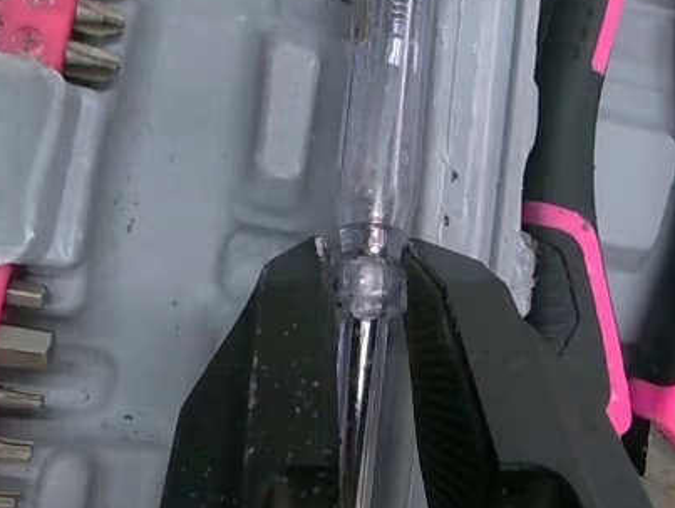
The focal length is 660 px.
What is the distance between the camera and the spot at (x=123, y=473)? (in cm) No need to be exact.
About 11 cm.

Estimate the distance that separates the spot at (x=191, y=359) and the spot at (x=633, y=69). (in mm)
About 108 mm.

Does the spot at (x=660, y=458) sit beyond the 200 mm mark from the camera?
No.

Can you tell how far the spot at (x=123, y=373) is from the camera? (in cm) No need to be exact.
About 11 cm.

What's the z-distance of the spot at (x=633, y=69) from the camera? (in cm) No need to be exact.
About 14 cm.

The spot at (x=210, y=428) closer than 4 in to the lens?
Yes.

